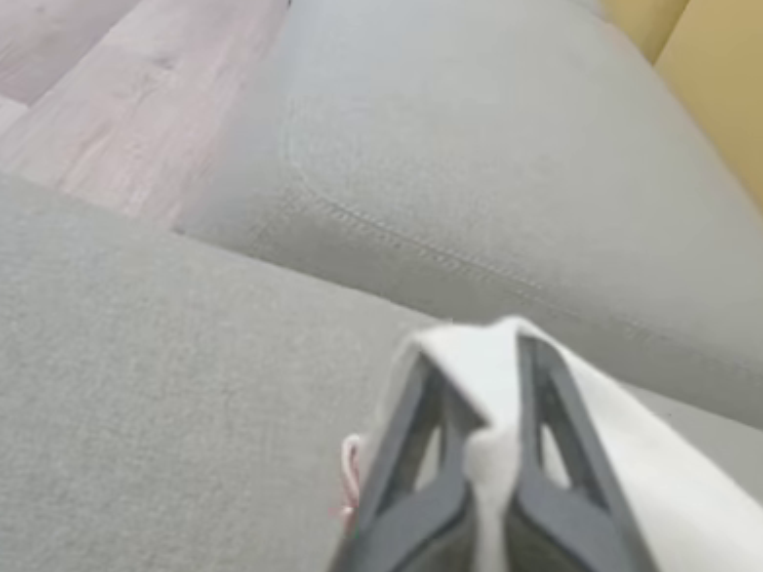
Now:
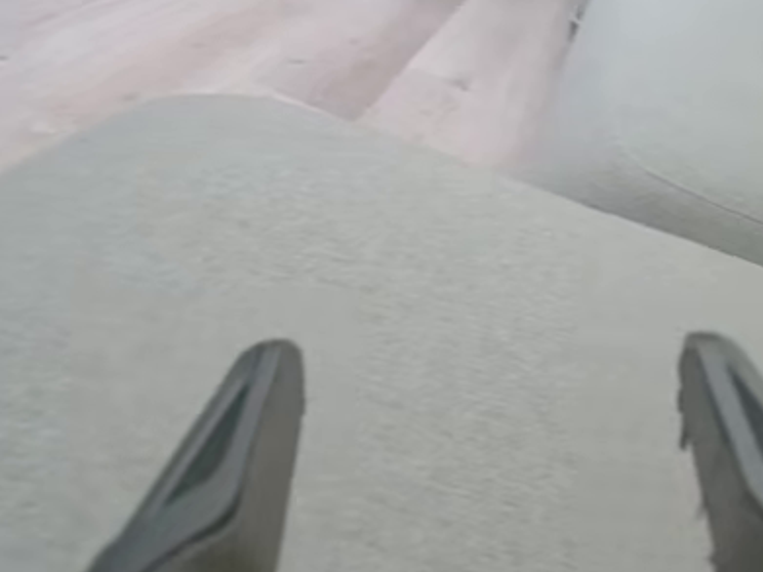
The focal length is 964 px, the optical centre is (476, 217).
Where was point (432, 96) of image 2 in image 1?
[126, 76]
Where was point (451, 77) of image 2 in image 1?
[151, 54]
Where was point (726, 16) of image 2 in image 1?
[432, 12]
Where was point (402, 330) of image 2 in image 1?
out of view
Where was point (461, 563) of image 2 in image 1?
out of view
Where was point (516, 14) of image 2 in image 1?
out of view
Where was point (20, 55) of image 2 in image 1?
out of view
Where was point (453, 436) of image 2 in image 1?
out of view
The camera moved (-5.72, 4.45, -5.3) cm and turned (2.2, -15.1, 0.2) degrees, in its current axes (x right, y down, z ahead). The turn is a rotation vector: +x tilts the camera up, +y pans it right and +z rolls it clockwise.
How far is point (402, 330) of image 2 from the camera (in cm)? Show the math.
Match in image 1: out of view, so can't triangulate
Depth ≈ 35.6 cm
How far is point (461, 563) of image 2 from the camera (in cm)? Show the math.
Match in image 1: out of view, so can't triangulate
Depth ≈ 27.0 cm
